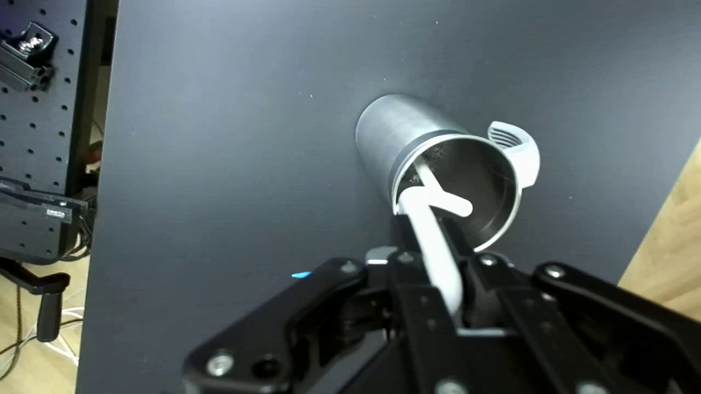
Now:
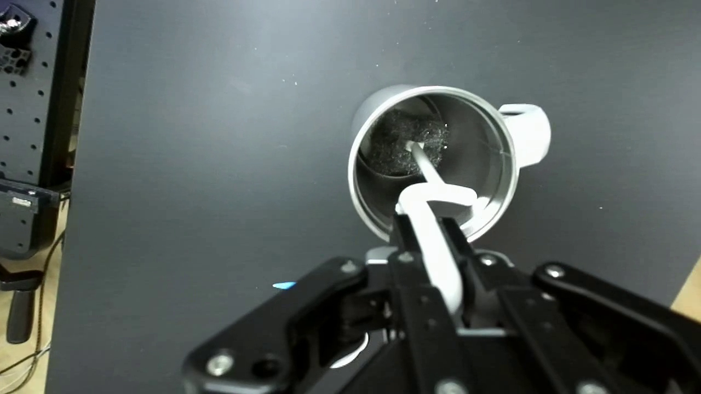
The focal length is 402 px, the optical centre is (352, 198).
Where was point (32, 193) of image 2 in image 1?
[63, 205]
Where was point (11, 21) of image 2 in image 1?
[33, 39]
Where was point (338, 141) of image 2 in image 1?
[350, 146]
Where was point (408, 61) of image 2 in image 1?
[412, 74]
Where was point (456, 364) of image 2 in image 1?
on the gripper
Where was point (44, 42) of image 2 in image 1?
[65, 59]
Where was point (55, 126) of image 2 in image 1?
[78, 138]
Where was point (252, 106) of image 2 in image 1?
[271, 116]
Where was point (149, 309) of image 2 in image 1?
[177, 302]
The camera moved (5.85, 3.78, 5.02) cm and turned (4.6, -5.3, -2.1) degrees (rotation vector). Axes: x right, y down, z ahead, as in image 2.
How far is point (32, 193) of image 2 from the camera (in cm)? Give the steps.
Match in image 1: (63, 205)
Lens distortion: small
With the camera's turn undone = (63, 205) rotated by (-4.6, 5.3, 2.1) degrees = (115, 227)
Disparity in x = 115 - 32 = 83 px
Pixels from centre = 115 - 352 = -237 px
Depth = (focal length * move right - pixels from centre * move ahead) / disparity = (402 * 5.85 - (-237) * 5.02) / 83 = (2351.7 - (-1189.74)) / 83 = 3541.44 / 83 = 42.7 cm
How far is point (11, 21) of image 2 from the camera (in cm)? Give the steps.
Match in image 1: (33, 39)
Lens distortion: small
With the camera's turn undone = (33, 39) rotated by (-4.6, 5.3, 2.1) degrees = (102, 74)
Disparity in x = 102 - 11 = 91 px
Pixels from centre = 102 - 352 = -250 px
Depth = (focal length * move right - pixels from centre * move ahead) / disparity = (402 * 5.85 - (-250) * 5.02) / 91 = (2351.7 - (-1255)) / 91 = 3606.7 / 91 = 39.6 cm
